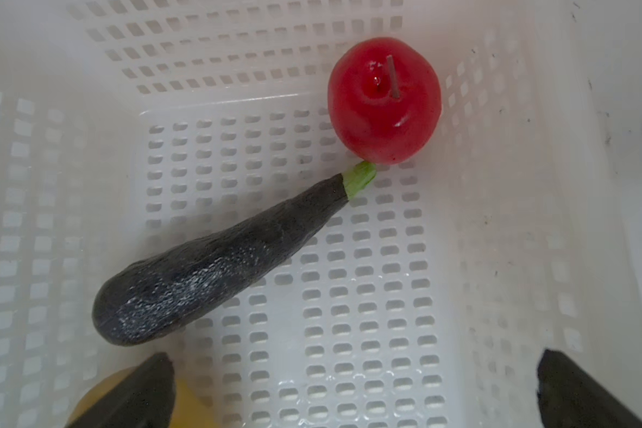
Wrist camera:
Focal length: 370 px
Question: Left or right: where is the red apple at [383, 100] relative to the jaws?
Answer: right

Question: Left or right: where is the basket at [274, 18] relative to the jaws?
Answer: left

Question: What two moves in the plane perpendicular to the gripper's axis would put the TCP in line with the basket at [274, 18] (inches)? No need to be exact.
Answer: left by 2 in / up by 3 in

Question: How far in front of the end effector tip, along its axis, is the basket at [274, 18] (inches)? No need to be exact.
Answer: 6 in

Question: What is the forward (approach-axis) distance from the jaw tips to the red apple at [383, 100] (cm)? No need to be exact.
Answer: 11 cm

